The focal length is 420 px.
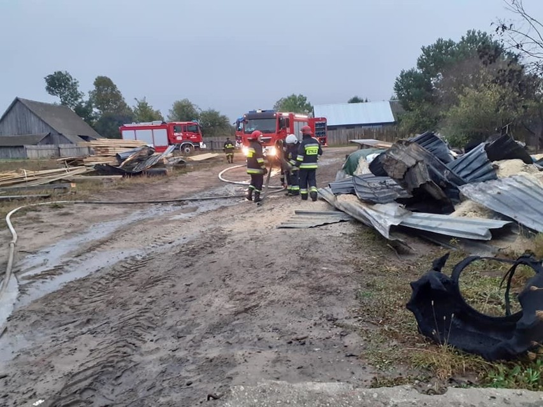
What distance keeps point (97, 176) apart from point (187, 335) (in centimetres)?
1338

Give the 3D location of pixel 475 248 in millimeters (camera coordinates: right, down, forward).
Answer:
(2697, 597, 5582)

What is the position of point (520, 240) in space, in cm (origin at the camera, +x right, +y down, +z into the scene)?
(313, 47, 532)

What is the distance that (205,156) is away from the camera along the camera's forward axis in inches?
1001

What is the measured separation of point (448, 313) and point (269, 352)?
1.38 m

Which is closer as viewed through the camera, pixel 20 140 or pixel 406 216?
pixel 406 216

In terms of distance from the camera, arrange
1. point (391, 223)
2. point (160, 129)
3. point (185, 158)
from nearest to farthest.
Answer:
point (391, 223)
point (185, 158)
point (160, 129)

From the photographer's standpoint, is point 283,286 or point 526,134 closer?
point 283,286

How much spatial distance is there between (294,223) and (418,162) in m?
2.25

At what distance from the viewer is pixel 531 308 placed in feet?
8.79

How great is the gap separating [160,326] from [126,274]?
6.80 ft

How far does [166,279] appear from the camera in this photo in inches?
221

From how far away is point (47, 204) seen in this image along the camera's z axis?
10.9 m

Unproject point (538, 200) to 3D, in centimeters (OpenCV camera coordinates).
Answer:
(371, -4, 588)

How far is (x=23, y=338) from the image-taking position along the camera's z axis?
14.7 feet

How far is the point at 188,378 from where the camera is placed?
3.09 metres

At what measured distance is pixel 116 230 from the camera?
344 inches

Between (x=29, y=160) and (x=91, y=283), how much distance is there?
29950mm

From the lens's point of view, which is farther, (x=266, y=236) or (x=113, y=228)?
(x=113, y=228)

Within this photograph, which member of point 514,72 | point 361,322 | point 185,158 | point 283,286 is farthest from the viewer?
point 185,158

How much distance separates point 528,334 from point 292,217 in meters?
5.42

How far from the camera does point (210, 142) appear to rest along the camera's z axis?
140 ft

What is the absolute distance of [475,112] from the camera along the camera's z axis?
2111 centimetres
